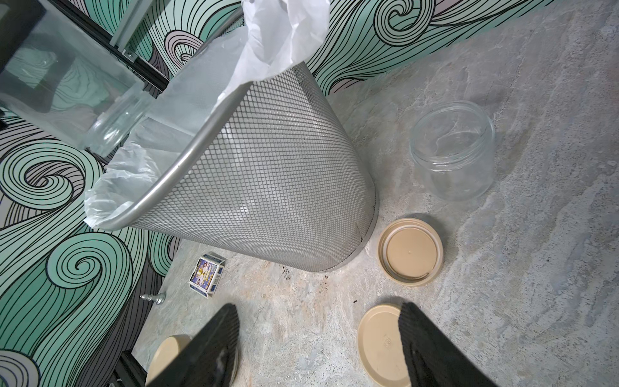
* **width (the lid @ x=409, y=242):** 0.082 m
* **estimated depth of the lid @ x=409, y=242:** 0.302 m
